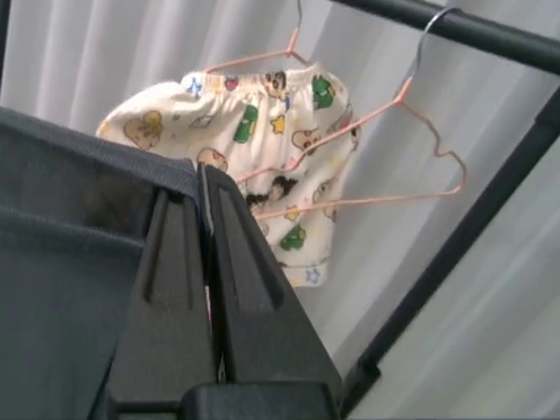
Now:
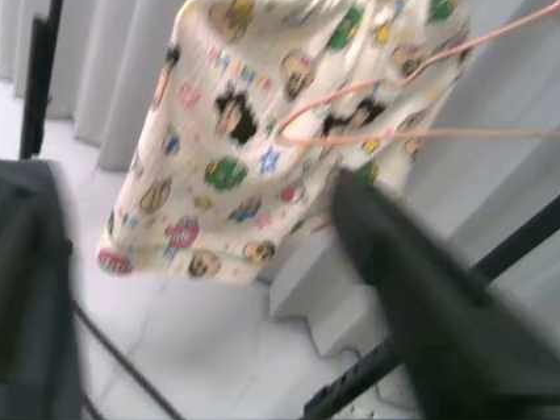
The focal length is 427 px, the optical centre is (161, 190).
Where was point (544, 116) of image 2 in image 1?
[438, 177]
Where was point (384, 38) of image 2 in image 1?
[281, 127]
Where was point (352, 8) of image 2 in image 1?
[248, 108]
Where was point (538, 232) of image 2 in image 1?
[430, 289]
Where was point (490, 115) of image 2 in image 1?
[395, 179]
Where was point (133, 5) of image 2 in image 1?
[71, 98]
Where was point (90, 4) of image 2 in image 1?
[30, 98]
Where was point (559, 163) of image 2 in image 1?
[458, 217]
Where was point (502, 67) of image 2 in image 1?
[397, 138]
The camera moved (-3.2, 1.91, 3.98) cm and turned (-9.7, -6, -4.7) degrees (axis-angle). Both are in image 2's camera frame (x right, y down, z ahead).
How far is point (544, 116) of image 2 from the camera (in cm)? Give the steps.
In image 1: (438, 177)
Lens distortion: too large to triangulate
Estimated depth: about 85.7 cm
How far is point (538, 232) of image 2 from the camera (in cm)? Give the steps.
In image 1: (430, 289)
Lens distortion: too large to triangulate
Estimated depth: about 44.2 cm
